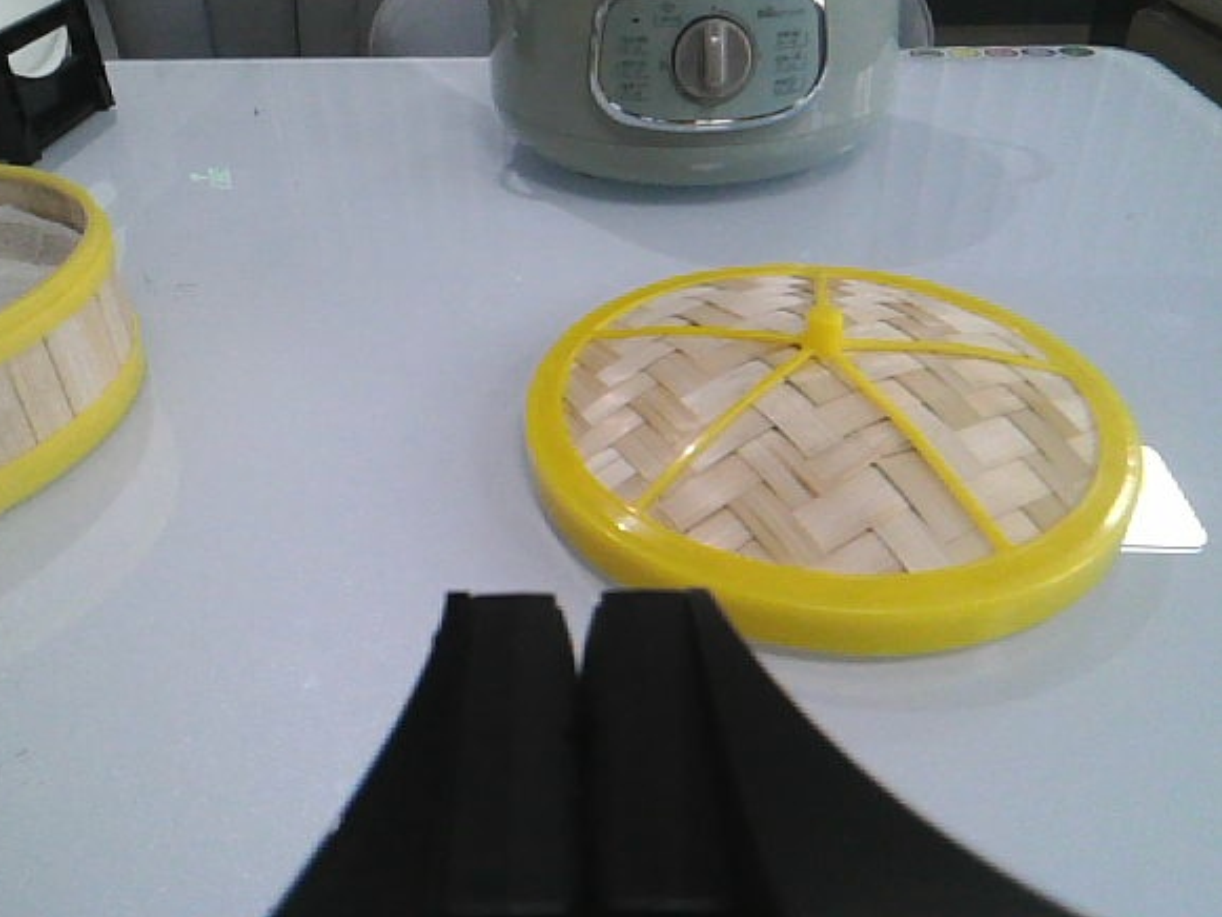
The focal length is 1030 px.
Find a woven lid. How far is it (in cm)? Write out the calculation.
Pixel: (865, 455)
Opposite edges: (529, 415), (1133, 502)
Apparent size = √((1133 - 529)² + (502 - 415)²) = 610 px
True size ≈ 20.4 cm
Distance = focal length × true size / apparent size = 1030 × 20.4 / 610 = 34.4 cm
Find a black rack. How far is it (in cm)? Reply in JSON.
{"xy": [1, 114], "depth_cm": 65.5}
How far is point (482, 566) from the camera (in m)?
0.347
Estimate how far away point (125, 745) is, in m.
0.292
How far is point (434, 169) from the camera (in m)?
0.647
